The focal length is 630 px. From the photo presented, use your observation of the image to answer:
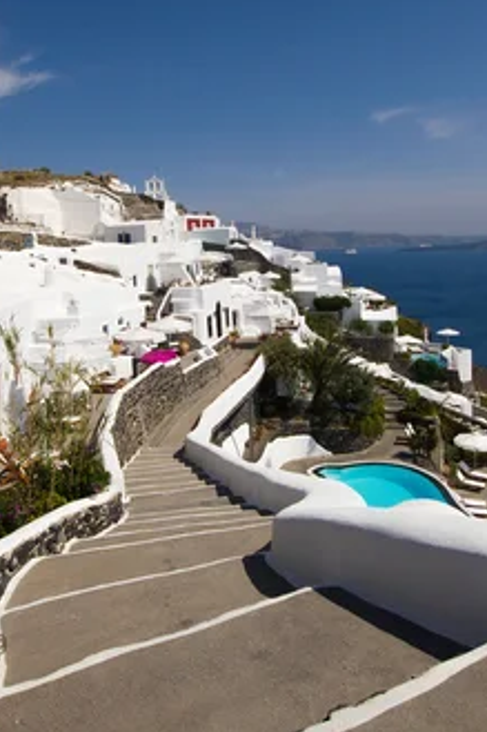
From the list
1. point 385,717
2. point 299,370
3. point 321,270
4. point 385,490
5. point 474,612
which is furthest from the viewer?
point 321,270

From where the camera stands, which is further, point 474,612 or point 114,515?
point 114,515

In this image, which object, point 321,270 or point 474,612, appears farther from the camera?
point 321,270

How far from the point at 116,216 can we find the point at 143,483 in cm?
3841

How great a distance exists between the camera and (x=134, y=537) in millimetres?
8112

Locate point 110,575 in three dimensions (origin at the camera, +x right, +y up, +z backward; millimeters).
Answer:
(-1369, -2099, -6670)

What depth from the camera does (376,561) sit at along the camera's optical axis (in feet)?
15.6

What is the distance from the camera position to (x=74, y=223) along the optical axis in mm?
43059

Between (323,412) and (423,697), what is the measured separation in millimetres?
17542

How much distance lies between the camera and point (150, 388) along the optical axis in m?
15.9

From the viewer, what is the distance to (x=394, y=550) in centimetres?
461

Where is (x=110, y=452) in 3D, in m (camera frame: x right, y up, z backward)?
(-2.39, -1.50, -11.41)

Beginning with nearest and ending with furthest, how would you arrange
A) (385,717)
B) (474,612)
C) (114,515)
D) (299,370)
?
1. (385,717)
2. (474,612)
3. (114,515)
4. (299,370)

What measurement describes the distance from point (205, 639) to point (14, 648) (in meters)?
1.70

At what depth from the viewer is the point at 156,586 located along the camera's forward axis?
5.97m

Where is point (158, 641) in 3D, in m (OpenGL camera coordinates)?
(-0.56, -1.79, -4.37)

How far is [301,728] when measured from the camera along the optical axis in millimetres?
3421

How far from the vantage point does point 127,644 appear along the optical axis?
4726 mm

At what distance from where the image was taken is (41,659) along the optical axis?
4.80 meters

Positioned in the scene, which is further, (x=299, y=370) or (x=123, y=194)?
(x=123, y=194)

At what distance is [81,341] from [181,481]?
7531 millimetres

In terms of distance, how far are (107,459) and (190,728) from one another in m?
7.89

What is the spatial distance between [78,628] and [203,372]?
14.7m
